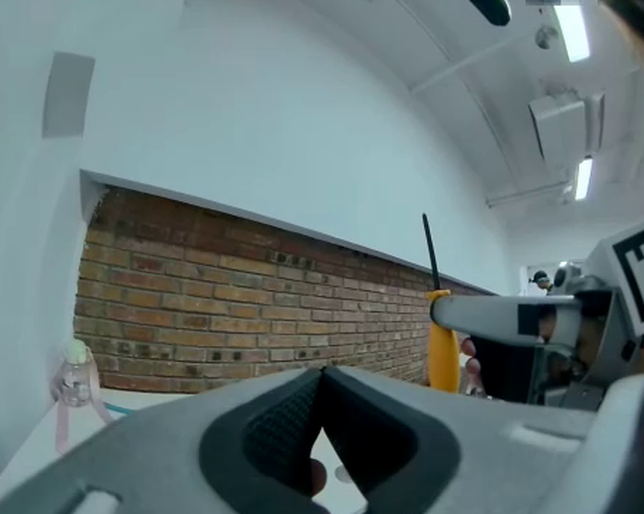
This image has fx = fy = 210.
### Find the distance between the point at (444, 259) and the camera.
155.7 centimetres

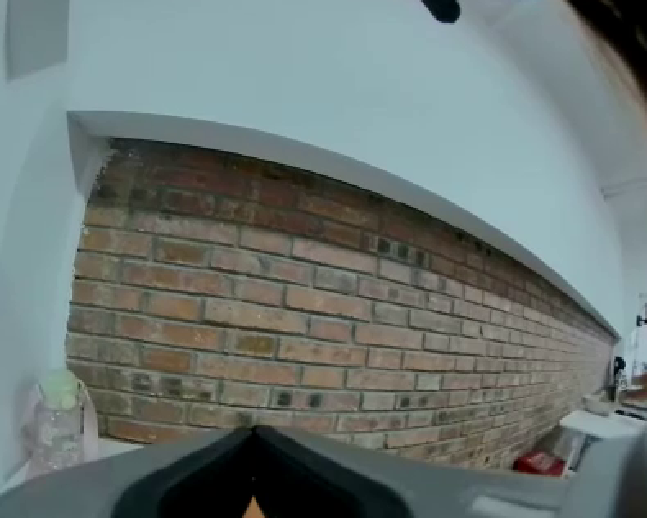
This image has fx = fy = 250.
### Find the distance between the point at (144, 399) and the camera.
36.8 centimetres

